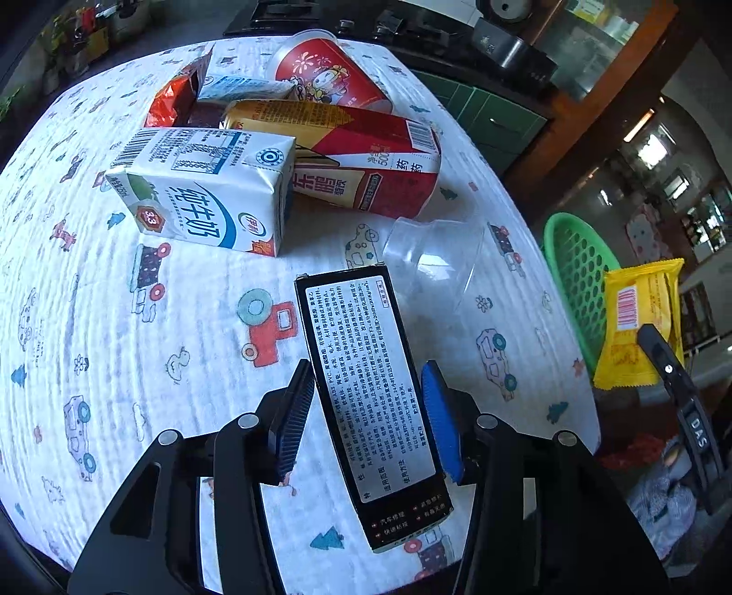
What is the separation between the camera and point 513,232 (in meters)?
0.249

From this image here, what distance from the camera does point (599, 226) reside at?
7.053 feet

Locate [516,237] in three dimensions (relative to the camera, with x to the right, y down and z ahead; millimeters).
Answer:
(145, -57, 247)

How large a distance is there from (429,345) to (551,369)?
0.118m

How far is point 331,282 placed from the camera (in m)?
0.126

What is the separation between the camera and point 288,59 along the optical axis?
186 mm

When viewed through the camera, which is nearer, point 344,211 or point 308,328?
point 308,328

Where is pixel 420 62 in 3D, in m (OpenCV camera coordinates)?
(0.136, -0.611, 0.548)

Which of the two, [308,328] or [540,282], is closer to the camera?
[308,328]

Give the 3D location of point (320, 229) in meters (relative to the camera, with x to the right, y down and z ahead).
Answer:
(-0.033, -0.045, 0.187)

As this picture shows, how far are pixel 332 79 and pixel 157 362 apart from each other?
247mm

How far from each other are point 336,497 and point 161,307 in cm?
14.5

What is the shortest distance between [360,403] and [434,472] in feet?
0.151

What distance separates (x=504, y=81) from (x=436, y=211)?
88.3cm

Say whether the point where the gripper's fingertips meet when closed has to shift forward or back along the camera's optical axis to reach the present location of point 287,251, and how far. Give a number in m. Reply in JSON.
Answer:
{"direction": "forward", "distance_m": 0.042}

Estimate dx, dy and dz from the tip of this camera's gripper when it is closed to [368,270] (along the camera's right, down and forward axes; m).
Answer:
(0.000, -0.047, 0.002)

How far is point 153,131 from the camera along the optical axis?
10.5cm

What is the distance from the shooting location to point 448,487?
136 mm

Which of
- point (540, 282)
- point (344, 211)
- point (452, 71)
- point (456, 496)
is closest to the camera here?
point (456, 496)

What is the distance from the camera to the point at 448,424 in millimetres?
81

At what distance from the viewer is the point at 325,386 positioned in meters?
0.107

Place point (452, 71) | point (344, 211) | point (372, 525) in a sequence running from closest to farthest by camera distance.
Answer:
point (372, 525)
point (344, 211)
point (452, 71)

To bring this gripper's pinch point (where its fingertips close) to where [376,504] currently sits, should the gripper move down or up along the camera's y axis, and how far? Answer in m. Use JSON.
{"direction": "down", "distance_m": 0.049}

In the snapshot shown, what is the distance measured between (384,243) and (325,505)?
170 mm

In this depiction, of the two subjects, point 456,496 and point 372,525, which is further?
point 456,496

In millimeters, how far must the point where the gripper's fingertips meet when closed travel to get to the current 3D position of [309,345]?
33

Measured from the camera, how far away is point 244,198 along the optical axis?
4.58 inches
